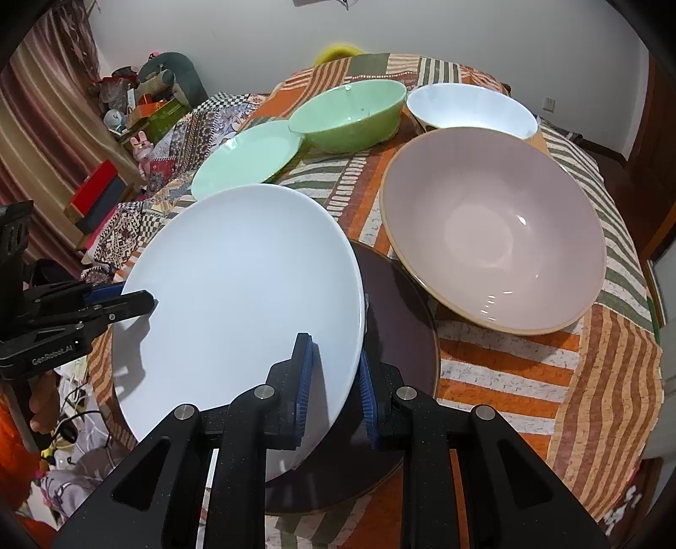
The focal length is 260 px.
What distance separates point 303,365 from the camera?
0.095 m

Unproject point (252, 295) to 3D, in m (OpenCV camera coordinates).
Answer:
(-0.047, 0.009, 0.150)

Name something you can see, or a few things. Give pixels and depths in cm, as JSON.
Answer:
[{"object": "green plate", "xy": [249, 158], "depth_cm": 35.0}, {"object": "plush toy", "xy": [143, 148], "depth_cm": 74.8}, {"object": "dark brown plate", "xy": [392, 338], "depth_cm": 14.1}, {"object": "large white plate", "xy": [240, 304], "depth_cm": 15.1}]

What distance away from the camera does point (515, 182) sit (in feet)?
0.511

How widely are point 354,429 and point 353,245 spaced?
11.9 centimetres

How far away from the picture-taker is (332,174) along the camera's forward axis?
243 millimetres

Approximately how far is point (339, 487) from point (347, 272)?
0.361 feet

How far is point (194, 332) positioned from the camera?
0.155 meters

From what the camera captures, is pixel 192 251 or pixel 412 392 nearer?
pixel 412 392

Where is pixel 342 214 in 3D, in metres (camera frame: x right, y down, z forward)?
(0.010, -0.054, 0.211)

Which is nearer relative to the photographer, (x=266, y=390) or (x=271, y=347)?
(x=266, y=390)

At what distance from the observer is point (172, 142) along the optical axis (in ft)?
2.493

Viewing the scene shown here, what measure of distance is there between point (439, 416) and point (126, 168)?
1.942 metres

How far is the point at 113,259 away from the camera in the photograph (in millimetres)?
595

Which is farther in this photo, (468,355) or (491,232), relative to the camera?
(491,232)

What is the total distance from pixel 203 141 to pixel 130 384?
3.019 feet

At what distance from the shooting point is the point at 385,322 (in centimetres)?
14.8

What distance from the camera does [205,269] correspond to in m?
0.165
